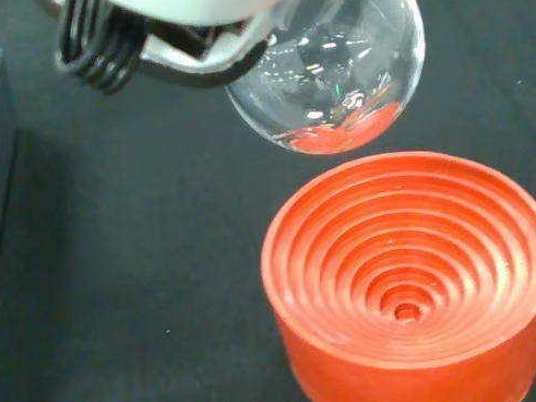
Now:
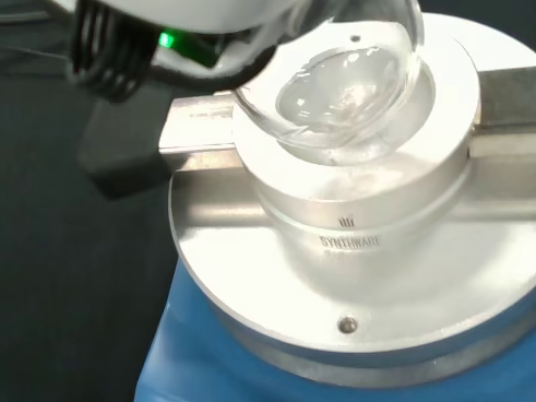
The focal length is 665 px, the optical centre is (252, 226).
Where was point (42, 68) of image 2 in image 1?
out of view
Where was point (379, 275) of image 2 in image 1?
out of view
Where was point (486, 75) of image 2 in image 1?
out of view
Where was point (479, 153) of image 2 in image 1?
out of view
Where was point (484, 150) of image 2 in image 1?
out of view
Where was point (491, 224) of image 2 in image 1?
out of view
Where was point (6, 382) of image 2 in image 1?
out of view
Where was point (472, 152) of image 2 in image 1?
out of view
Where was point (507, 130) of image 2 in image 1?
out of view
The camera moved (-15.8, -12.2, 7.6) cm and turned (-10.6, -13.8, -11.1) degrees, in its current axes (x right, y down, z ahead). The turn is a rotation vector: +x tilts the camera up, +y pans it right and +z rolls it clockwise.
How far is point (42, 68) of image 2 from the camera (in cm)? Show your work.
Match in image 1: out of view, so can't triangulate
Depth ≈ 45.3 cm
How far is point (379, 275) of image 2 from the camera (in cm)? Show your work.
Match in image 1: out of view, so can't triangulate
Depth ≈ 20.6 cm
